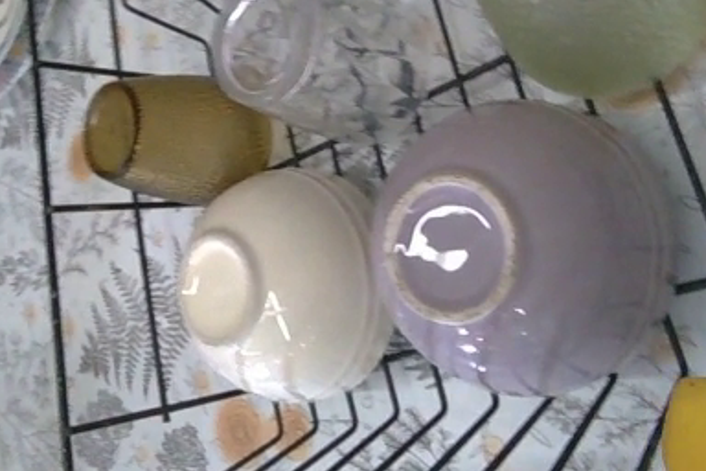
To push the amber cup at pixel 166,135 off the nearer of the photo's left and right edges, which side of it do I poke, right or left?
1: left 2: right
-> 2: right
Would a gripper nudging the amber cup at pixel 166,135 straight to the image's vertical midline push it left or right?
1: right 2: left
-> 1: right
